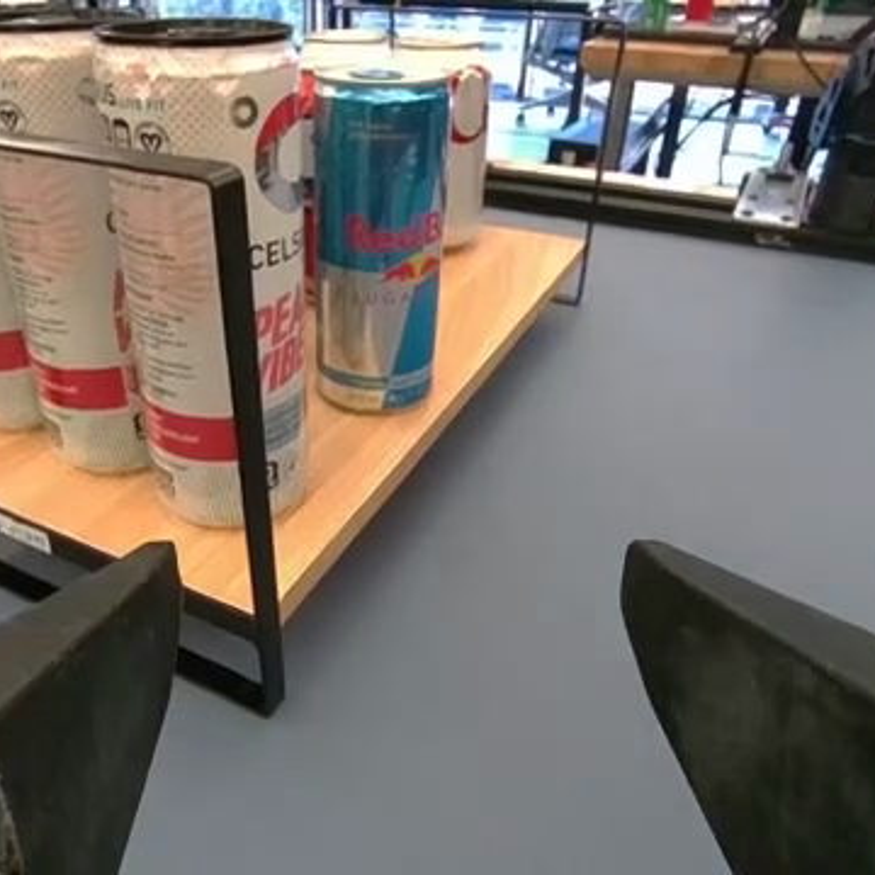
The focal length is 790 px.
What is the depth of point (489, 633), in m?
0.32
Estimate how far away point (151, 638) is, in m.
0.09
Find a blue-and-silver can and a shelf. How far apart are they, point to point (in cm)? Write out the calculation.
Blue-and-silver can: pixel (380, 236), depth ≈ 30.5 cm
Shelf: pixel (373, 499), depth ≈ 30.7 cm
Offset across the image ≈ 10.2 cm
Depth offset = 30.7 - 30.5 = 0.2 cm
Distance = √(offset across the image² + depth offset²) = √(10.2² + 0.2²) = 10.2 cm
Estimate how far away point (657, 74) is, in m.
2.21
